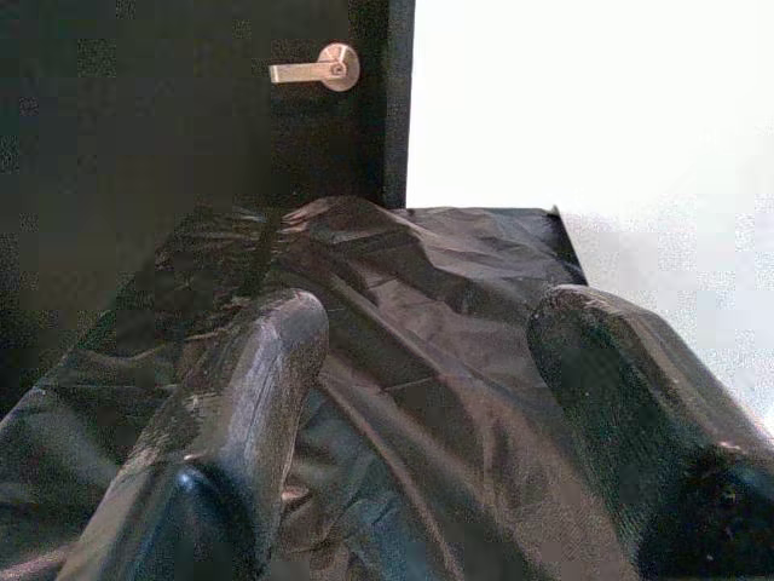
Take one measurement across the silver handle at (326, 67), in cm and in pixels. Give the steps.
Real size ≈ 13.1 cm
Opposite edges: (270, 67), (359, 67)
Size in pixels = 359 − 270 = 89 px
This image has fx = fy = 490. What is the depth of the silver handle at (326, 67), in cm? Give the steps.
Depth = focal length × real size / size in pixels = 490 × 13.1 / 89 = 72.1 cm
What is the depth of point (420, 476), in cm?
24.2
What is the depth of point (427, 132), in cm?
67.3
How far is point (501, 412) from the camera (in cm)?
29.2
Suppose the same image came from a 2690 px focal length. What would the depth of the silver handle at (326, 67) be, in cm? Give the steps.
Depth = focal length × real size / size in pixels = 2690 × 13.1 / 89 = 395.9 cm
